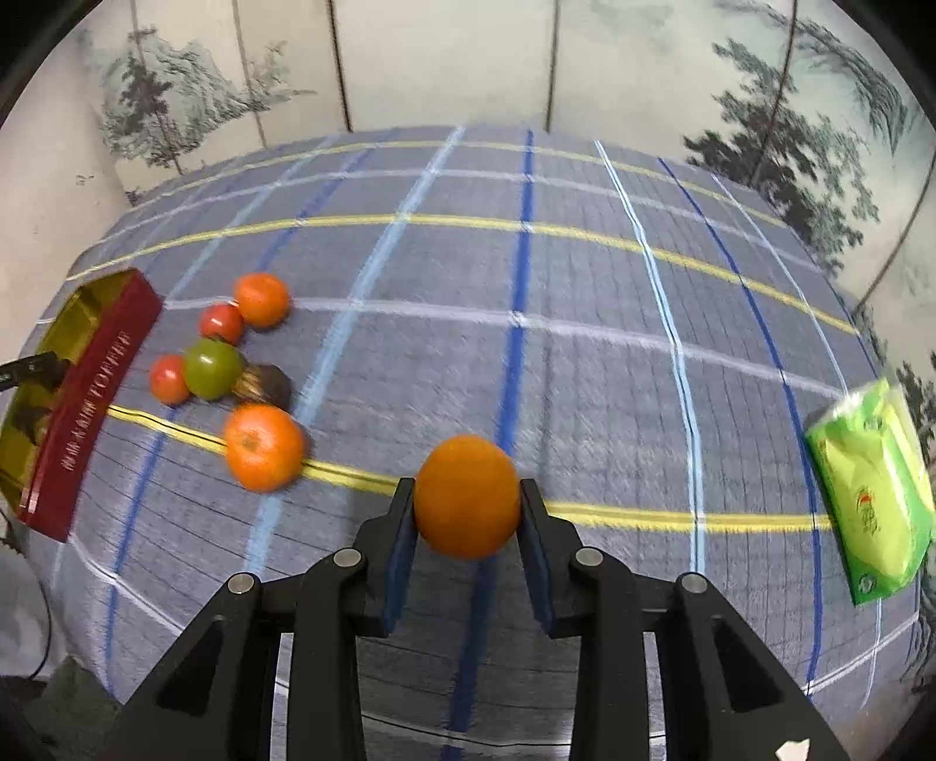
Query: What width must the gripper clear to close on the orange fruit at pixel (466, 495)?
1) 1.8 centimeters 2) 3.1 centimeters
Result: 2
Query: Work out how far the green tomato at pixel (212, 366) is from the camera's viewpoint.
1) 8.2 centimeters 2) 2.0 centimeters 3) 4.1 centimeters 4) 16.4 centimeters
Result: 4
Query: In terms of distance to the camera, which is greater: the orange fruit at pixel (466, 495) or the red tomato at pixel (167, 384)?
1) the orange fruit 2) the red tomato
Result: 2
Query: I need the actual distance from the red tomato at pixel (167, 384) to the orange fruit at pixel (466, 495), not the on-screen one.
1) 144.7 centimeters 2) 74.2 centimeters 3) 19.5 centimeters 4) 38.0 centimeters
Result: 3
